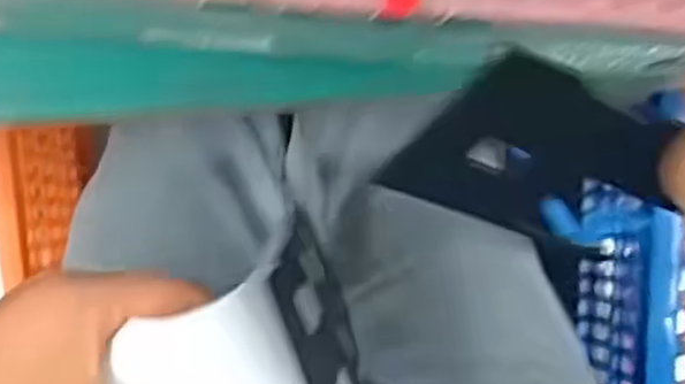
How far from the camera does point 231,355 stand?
0.26m

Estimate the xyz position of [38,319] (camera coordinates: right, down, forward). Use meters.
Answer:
(-0.089, 0.038, 0.239)

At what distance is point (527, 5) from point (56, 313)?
170 millimetres

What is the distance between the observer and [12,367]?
23.2 cm

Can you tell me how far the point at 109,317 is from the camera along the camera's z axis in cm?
24.9

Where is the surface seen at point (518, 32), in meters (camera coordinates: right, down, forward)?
(0.054, -0.050, 0.266)

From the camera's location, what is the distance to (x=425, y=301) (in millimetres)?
476

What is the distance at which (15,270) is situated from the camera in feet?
1.93

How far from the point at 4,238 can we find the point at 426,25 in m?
0.43

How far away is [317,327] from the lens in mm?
315

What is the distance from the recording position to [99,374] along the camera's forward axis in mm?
246

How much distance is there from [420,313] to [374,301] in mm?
25

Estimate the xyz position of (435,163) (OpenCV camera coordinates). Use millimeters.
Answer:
(15, -5, 139)

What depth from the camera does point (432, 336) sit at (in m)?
0.47

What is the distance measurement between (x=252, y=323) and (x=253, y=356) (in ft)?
0.03

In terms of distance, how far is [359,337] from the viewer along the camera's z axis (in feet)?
1.55
